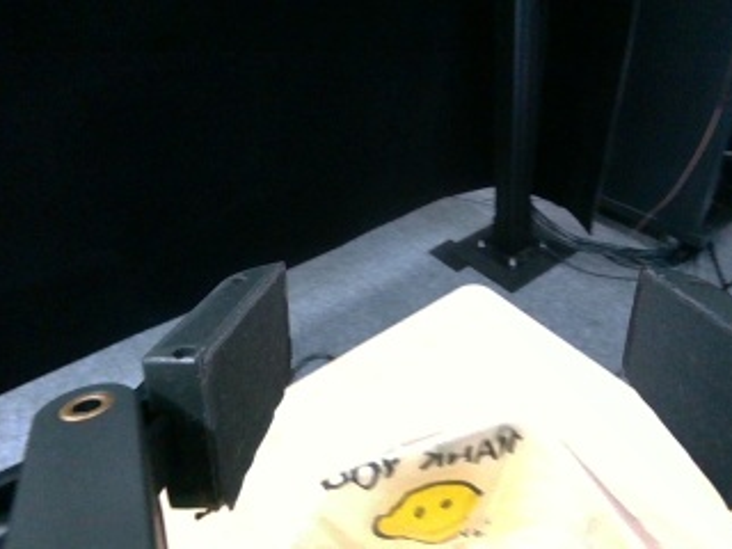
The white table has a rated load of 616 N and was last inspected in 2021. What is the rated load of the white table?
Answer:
The rated load of the white table is 616 N.
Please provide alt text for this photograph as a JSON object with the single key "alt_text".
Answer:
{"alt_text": "Two dark gripper jaws above a white tabletop holding a plastic bag printed with a yellow smiley face, with a black post and cables on a grey floor behind."}
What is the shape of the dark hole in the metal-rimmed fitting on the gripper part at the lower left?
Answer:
Round
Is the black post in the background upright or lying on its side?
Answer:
Upright
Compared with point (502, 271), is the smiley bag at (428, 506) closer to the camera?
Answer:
yes
